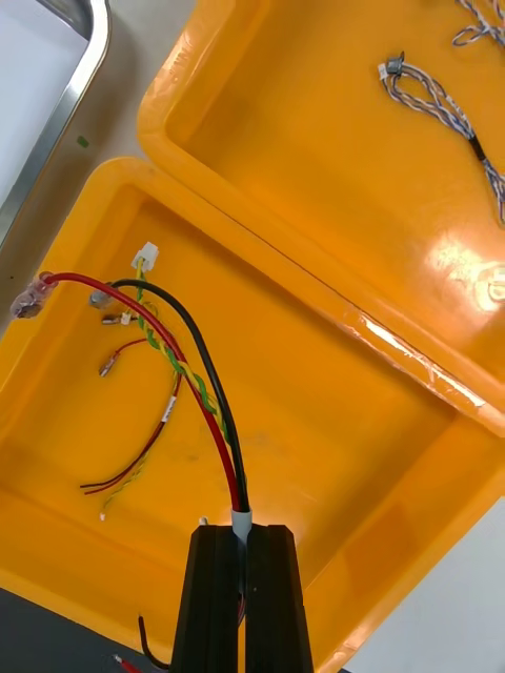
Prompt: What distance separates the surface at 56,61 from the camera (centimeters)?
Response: 26.8 centimeters

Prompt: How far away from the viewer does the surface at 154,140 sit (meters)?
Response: 0.223 meters

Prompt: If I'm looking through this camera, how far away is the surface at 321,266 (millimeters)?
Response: 246 millimeters

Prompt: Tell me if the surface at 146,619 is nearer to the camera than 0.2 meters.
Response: no

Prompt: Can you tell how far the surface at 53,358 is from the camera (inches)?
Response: 12.5 inches

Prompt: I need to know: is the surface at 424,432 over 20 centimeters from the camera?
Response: yes

